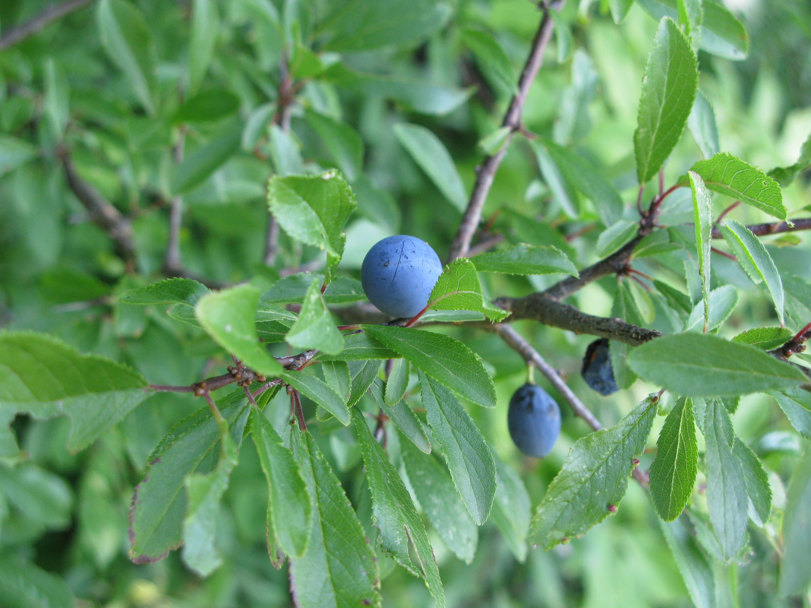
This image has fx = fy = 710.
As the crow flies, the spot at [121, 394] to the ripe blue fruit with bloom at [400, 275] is 4.0 cm.
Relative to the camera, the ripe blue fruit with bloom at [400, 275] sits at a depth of 10.1 cm.
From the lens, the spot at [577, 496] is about 9.9 cm away.
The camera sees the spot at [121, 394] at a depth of 9.1 cm.
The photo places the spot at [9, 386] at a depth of 8.3 cm.
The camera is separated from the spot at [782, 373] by 8.2 cm.
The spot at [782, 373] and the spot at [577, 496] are 3.2 cm apart.
